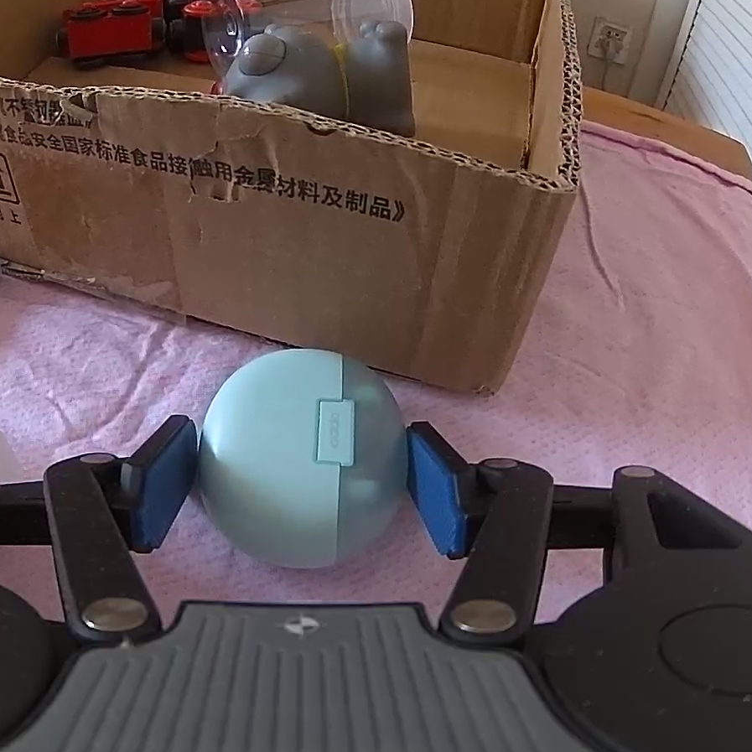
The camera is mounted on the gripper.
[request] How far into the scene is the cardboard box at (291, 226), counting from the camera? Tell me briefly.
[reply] 151 mm from the camera.
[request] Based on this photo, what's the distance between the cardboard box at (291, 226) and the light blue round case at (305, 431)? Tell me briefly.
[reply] approx 54 mm
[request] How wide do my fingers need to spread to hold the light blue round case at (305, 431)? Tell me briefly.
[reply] Around 41 mm, I'd say.
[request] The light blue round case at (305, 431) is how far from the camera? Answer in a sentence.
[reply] I'd say 117 mm.
